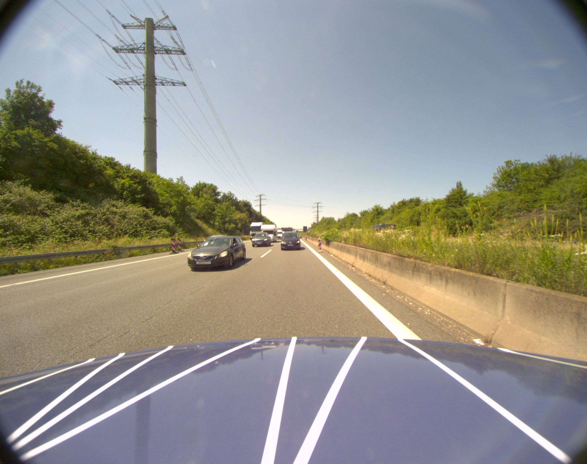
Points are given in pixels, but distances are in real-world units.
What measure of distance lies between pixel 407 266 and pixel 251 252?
594 inches

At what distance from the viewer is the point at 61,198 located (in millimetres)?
18477

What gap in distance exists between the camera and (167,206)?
104ft

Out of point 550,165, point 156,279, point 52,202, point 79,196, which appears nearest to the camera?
point 156,279

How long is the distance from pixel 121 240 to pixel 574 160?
47.9 metres

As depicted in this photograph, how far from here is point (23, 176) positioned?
2094 centimetres

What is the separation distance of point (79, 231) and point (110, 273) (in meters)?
10.8

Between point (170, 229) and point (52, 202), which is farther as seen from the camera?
point (170, 229)

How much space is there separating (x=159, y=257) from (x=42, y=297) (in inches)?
423

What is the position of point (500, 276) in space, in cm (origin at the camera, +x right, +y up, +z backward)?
(318, -64, -318)

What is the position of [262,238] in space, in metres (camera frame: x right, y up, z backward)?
(-3.75, -0.52, -23.81)

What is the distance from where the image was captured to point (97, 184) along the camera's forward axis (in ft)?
79.0

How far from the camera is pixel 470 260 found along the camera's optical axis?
3.59m

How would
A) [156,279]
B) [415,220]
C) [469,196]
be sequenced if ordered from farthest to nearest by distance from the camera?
[415,220] → [469,196] → [156,279]

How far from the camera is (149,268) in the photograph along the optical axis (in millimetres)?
10638

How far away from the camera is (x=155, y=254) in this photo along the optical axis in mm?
18643

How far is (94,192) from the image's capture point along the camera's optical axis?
22.4 m

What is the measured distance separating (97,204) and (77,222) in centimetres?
636

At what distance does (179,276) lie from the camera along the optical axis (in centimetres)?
819

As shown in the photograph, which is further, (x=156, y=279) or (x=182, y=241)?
(x=182, y=241)

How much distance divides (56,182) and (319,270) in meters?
27.1

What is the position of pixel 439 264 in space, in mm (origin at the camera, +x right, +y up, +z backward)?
(3012, -623, -4292)

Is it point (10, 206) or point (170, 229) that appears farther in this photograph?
point (170, 229)
